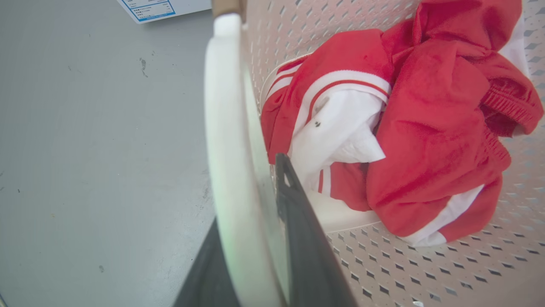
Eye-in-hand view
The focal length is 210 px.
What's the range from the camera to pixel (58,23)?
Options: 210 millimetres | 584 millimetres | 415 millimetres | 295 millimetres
415 millimetres
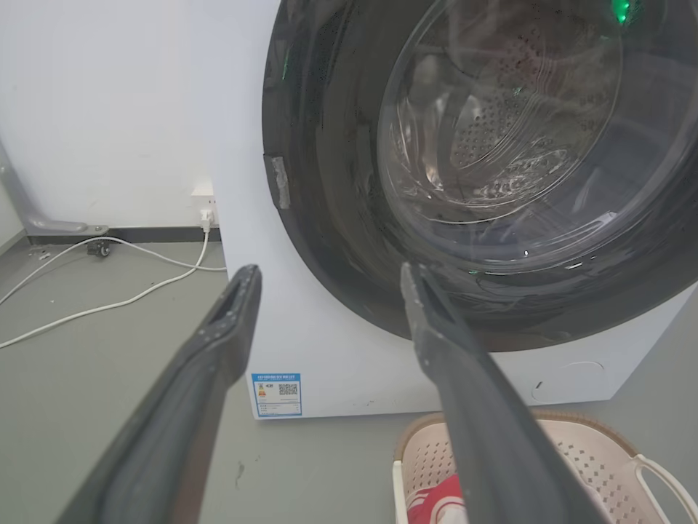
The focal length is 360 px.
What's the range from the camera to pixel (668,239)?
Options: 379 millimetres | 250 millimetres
379 millimetres
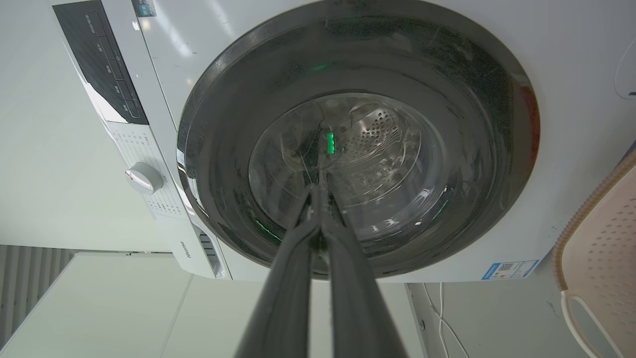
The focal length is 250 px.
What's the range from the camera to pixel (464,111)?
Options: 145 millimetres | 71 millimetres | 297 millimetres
297 millimetres
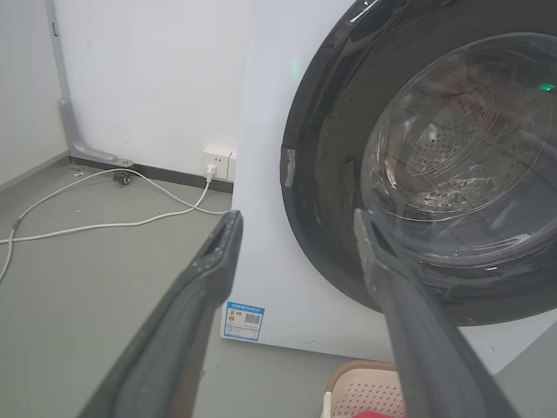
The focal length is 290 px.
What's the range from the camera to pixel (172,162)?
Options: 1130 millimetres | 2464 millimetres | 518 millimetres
1130 millimetres
